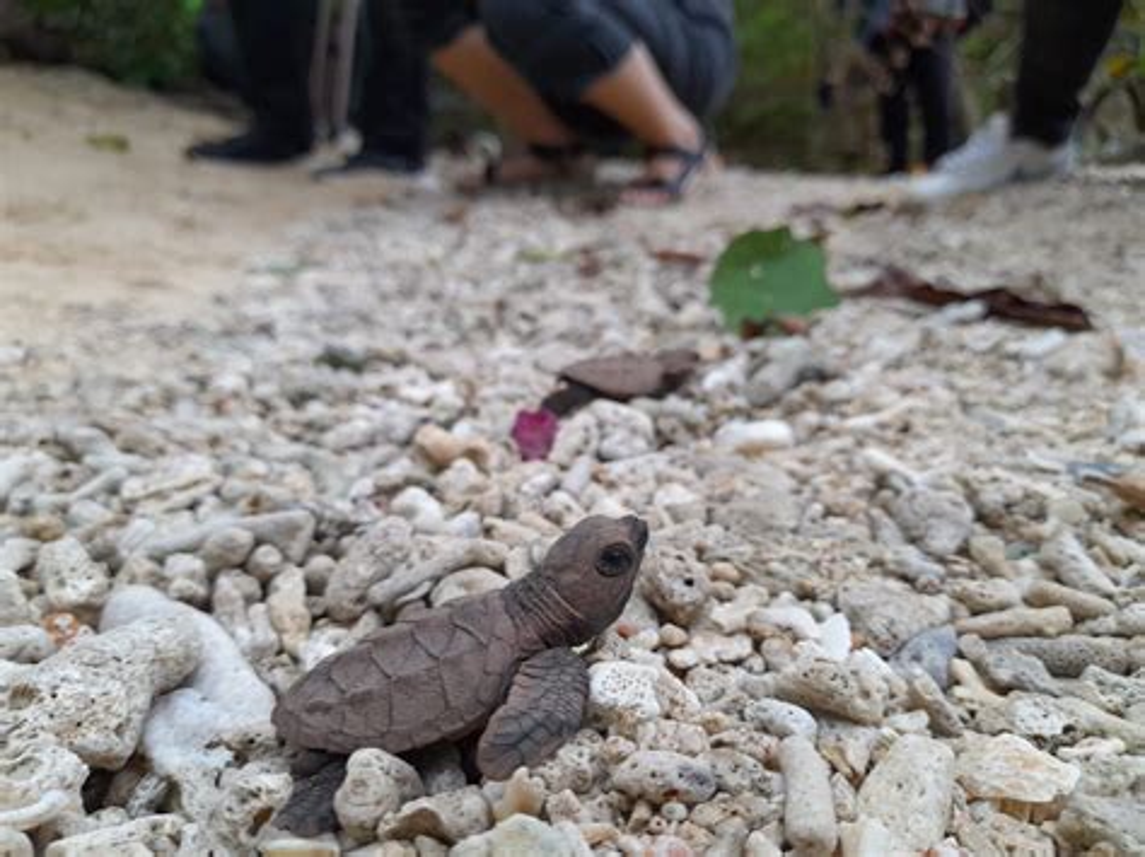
Prompt: More than 0.5 ft wide: is that true of the flip-flop sandal near (x=679, y=177)? Answer yes or no.
Response: No

Prompt: Tell me the distance between the camera and the flip-flop sandal near (x=679, y=177). (in feet) No need to be exact.
Response: It's 8 ft away.

Prompt: Can the hand, opened 0.2 ft, get around the white sneaker? Answer yes or no.
Response: No

